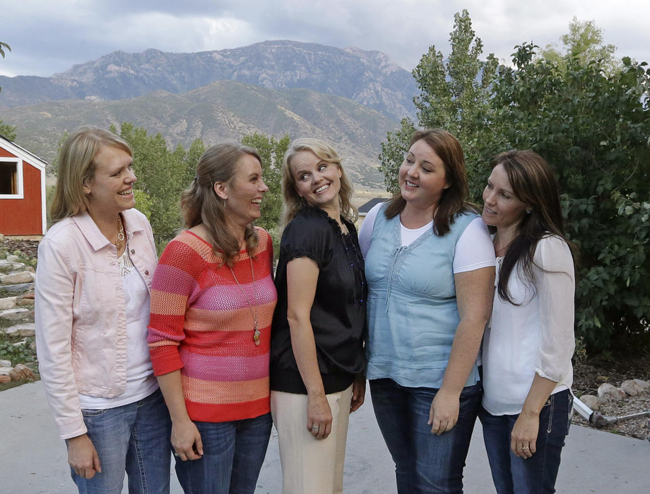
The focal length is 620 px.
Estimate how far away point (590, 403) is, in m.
5.250
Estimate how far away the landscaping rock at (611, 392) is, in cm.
545.7
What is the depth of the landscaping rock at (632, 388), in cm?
557.6
